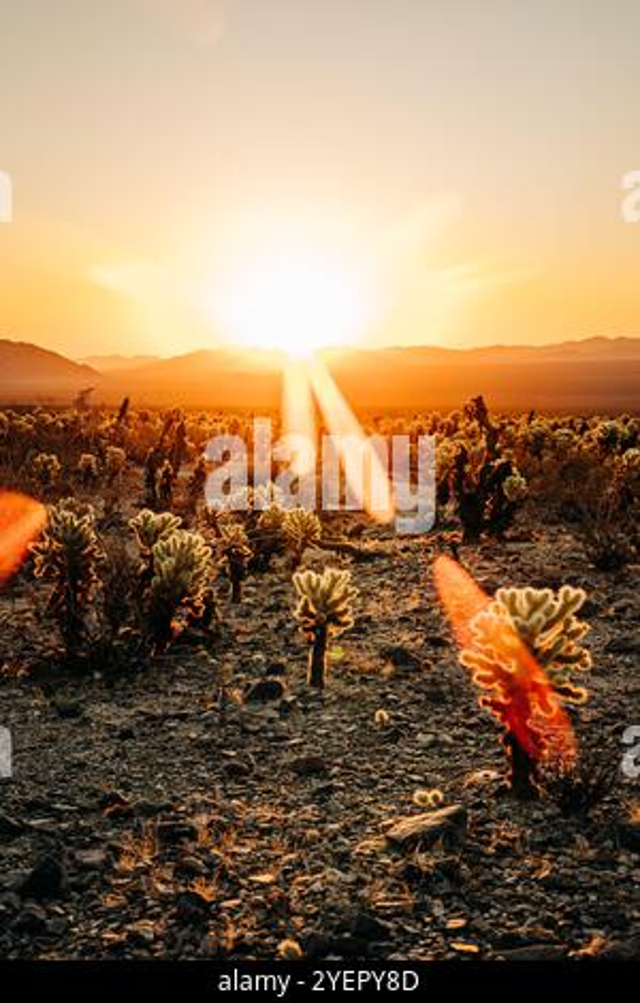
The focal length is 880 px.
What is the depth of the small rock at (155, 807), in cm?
533.6
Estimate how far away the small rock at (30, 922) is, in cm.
415.4
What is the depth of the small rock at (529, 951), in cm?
385.4
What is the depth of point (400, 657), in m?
7.965
